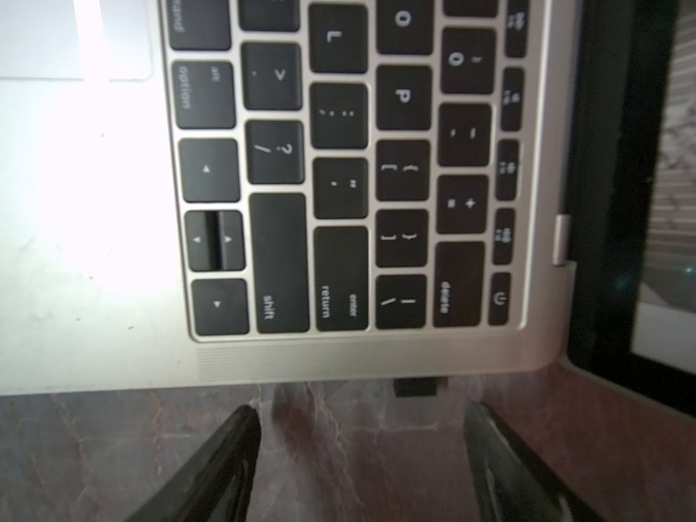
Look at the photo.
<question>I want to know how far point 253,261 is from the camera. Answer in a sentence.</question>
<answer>I'd estimate 0.091 meters.</answer>
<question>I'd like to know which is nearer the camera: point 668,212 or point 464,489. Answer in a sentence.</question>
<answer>Point 668,212 is closest.</answer>
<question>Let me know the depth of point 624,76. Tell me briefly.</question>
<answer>Roughly 0.076 meters.</answer>
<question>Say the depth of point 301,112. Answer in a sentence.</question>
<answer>That's 0.084 meters.</answer>
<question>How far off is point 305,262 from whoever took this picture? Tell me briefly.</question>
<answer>Maybe 0.091 meters.</answer>
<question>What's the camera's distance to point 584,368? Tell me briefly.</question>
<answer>Approximately 0.094 meters.</answer>
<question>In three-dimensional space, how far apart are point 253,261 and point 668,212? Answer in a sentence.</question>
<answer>I'd say 0.114 meters.</answer>
